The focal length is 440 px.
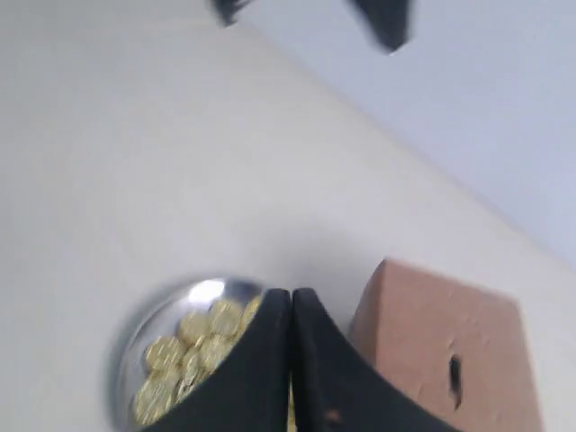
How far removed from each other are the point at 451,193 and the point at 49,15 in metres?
0.823

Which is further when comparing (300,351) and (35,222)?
(35,222)

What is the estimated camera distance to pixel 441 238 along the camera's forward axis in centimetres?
64.2

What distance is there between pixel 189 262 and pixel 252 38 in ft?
2.093

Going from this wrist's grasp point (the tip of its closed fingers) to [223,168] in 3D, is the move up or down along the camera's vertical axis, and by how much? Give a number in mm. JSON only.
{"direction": "up", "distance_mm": 78}

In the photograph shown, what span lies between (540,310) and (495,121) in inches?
10.80

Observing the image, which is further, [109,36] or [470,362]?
[109,36]

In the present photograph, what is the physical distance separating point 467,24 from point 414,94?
0.448ft

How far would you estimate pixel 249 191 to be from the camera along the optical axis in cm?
62.7

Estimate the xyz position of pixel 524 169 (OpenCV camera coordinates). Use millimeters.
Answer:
(349, -43, 656)

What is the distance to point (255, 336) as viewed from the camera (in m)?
0.090

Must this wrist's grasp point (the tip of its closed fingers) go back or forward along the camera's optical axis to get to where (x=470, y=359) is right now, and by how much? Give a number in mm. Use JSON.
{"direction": "forward", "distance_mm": 252}

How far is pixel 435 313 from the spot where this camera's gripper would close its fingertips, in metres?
0.318

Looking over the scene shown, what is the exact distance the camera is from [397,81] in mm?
769

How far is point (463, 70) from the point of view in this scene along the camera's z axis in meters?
0.675

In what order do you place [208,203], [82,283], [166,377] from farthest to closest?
[208,203], [82,283], [166,377]

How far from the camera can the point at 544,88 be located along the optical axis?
1.962 feet

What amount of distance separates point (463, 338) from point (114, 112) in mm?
579

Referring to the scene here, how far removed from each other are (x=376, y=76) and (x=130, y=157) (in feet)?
1.473

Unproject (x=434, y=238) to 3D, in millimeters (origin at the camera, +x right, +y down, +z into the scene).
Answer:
(213, 58, 639)

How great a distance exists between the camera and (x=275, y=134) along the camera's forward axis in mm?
740

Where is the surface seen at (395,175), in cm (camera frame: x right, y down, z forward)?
(18.0, -3.7, 73.0)

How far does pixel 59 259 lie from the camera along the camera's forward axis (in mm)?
484

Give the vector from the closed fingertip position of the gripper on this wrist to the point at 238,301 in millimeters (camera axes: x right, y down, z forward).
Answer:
(-54, 79, 364)

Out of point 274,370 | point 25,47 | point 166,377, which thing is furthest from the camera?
point 25,47

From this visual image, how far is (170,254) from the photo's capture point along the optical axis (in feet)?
1.705

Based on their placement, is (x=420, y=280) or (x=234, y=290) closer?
(x=420, y=280)
